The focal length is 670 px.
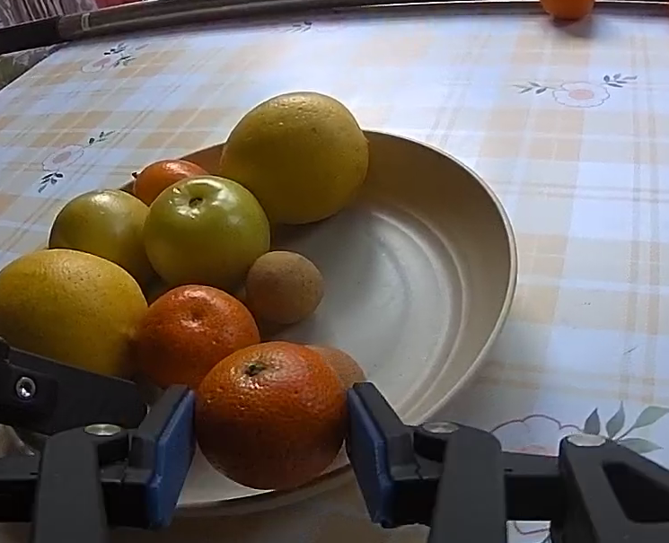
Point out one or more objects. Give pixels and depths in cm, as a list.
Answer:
- mandarin (271,415): 12.9 cm
- bowl (460,262): 24.2 cm

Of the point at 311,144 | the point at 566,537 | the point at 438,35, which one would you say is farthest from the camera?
the point at 438,35

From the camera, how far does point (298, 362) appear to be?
138mm

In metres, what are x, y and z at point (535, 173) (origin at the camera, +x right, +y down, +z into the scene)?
(0.090, -0.042, 0.287)

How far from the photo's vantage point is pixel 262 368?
5.34 inches

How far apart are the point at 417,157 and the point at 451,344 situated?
0.091m

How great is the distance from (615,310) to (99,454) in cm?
18.2

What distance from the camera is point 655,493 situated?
0.246 feet

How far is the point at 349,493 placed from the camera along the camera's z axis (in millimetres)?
185

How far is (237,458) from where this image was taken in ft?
0.425

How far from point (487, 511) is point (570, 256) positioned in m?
0.186

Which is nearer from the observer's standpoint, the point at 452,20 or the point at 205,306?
the point at 205,306

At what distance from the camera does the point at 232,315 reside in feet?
0.671

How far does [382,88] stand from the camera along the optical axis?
382 millimetres

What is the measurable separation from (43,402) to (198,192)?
0.121m

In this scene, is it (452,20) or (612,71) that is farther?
(452,20)

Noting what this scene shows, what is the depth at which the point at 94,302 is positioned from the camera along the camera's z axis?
20.4 centimetres

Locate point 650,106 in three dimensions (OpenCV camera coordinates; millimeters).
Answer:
(164, -82, 309)
